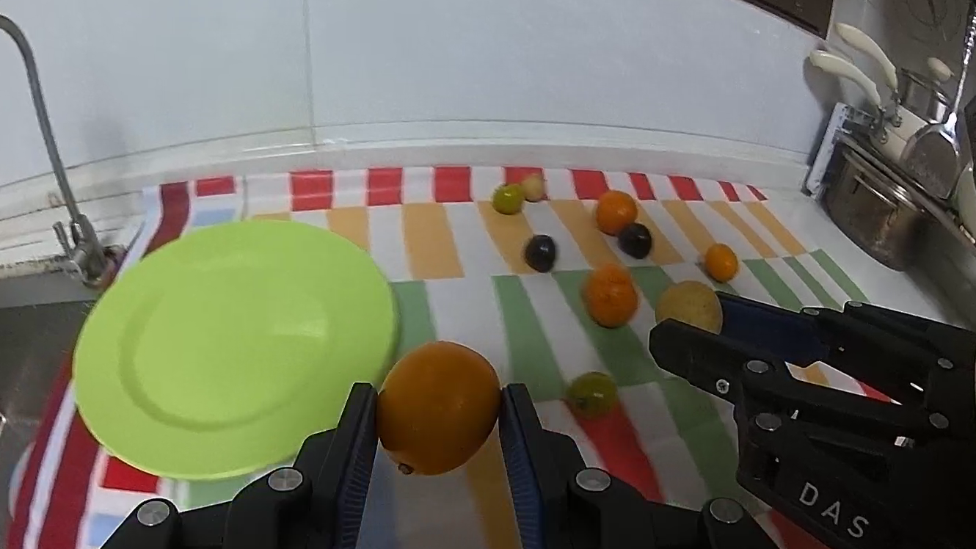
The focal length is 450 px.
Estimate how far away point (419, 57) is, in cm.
37.6
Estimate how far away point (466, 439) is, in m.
0.11
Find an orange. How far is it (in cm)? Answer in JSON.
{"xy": [441, 393], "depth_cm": 11.0}
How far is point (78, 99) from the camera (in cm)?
31.4
